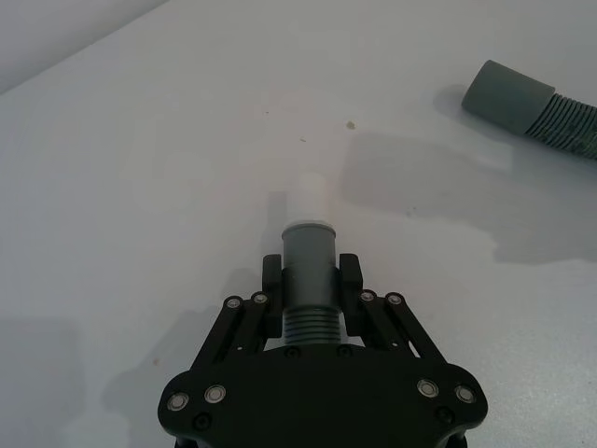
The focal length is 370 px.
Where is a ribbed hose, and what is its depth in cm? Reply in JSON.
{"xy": [308, 326], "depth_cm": 14.8}
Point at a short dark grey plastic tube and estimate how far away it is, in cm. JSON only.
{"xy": [505, 97], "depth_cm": 21.1}
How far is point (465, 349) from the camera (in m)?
0.169
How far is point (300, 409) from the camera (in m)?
0.094
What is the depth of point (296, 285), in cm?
15.7
